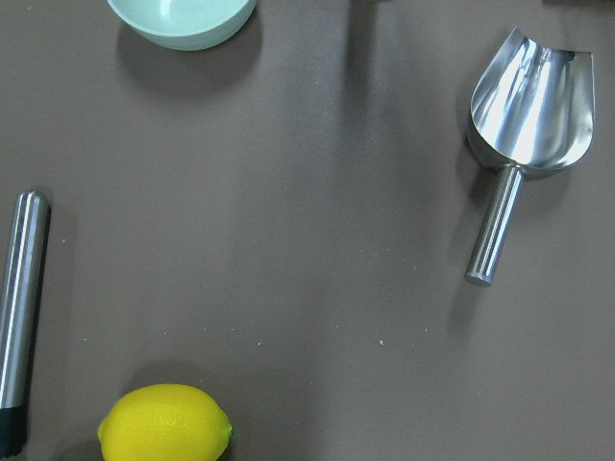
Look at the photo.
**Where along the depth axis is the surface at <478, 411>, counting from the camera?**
34.0 cm

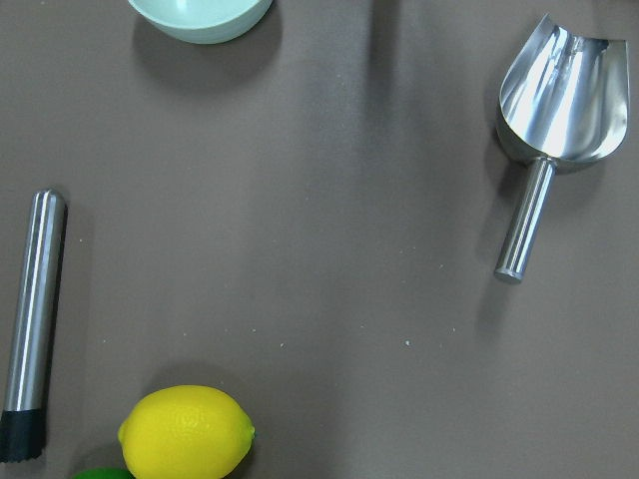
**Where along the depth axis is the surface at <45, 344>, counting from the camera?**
35.7 cm

